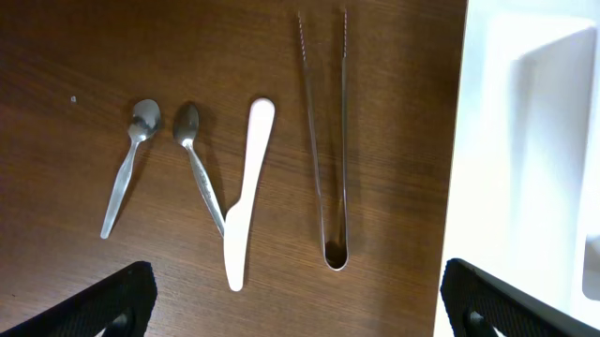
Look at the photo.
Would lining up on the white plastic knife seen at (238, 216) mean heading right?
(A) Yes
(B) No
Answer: (B) No
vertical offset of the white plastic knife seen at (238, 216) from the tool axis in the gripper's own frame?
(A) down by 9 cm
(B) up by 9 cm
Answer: (A) down by 9 cm
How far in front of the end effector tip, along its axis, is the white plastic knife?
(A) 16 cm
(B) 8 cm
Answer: (A) 16 cm
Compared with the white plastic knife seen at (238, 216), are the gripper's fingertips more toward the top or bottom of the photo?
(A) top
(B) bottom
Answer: (B) bottom
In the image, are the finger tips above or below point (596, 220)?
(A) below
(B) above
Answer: (A) below
